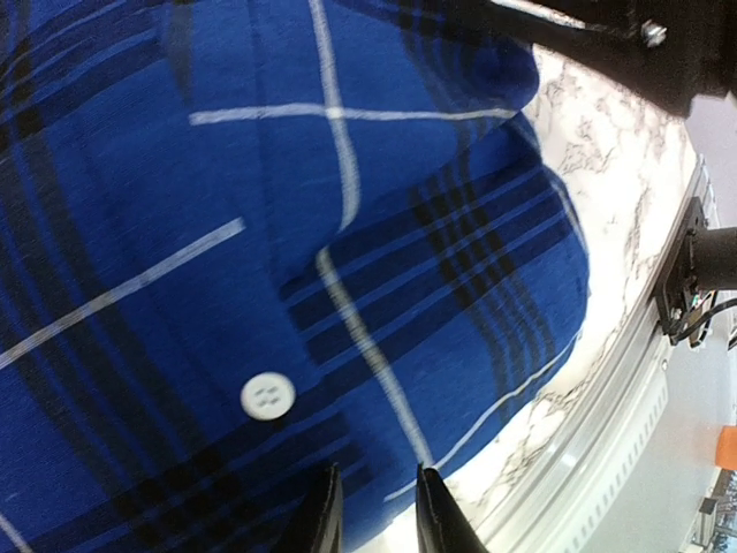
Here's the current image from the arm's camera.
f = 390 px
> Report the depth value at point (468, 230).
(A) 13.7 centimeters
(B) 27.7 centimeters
(A)
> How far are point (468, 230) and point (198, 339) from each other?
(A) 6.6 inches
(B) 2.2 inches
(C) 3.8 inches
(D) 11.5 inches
(C)
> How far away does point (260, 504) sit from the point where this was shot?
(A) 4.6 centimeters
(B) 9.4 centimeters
(B)
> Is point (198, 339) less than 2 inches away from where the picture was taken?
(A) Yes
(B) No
(B)
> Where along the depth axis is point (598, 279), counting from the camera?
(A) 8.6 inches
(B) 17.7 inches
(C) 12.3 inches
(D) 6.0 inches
(A)
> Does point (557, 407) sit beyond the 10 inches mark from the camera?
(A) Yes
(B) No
(B)
